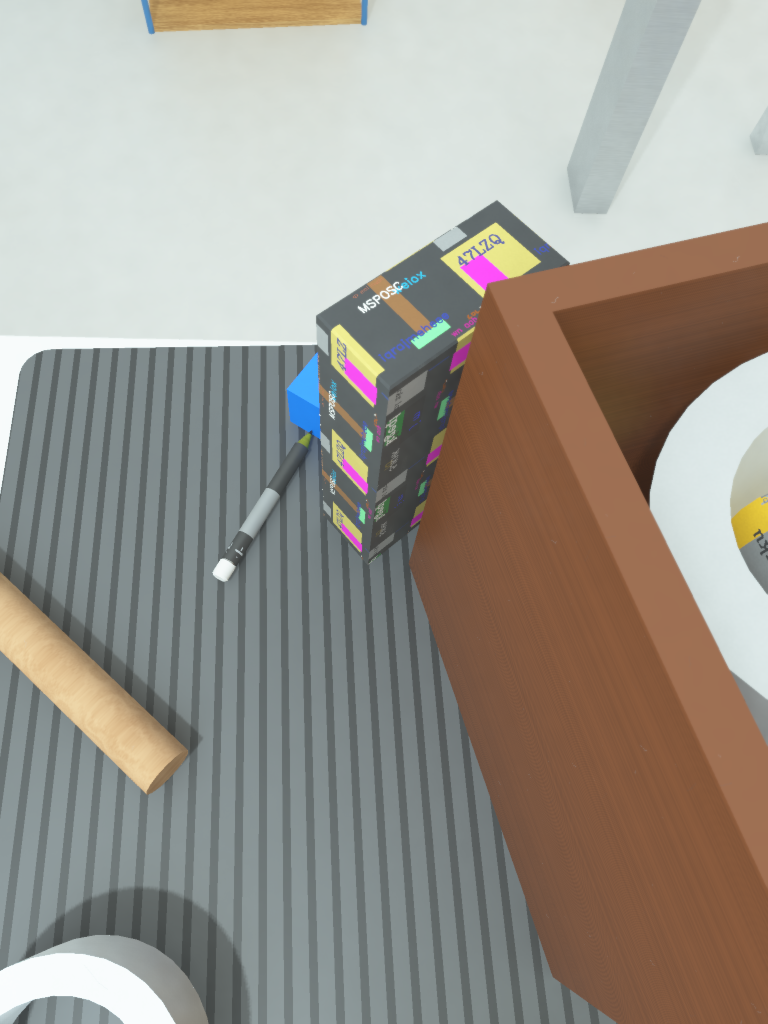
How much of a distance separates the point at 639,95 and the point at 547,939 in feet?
4.739

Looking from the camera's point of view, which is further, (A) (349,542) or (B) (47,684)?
(A) (349,542)

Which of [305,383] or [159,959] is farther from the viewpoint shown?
[305,383]

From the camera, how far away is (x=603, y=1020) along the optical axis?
0.311 m

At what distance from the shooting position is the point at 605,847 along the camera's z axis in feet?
0.692

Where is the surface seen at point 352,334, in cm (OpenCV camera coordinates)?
(-1.0, -5.8, 23.7)

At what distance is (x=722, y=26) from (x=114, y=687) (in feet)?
7.468

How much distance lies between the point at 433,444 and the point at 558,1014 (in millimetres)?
251

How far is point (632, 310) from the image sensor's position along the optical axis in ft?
0.643

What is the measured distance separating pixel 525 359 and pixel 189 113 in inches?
69.13

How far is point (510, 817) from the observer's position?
315 millimetres

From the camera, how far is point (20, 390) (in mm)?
415

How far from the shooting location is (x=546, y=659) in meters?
0.218

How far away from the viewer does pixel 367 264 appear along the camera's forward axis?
1491 mm

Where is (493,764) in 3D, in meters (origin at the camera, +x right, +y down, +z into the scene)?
(0.049, 0.112, 0.320)

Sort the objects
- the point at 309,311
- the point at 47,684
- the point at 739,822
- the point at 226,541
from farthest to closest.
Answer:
the point at 309,311, the point at 226,541, the point at 47,684, the point at 739,822

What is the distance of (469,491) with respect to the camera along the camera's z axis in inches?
9.79
